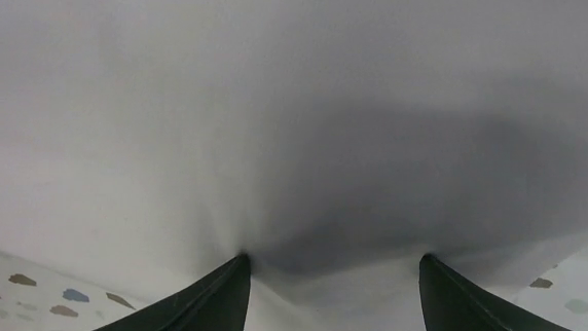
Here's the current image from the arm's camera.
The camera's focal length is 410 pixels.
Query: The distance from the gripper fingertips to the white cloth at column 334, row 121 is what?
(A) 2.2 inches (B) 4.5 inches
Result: (A) 2.2 inches
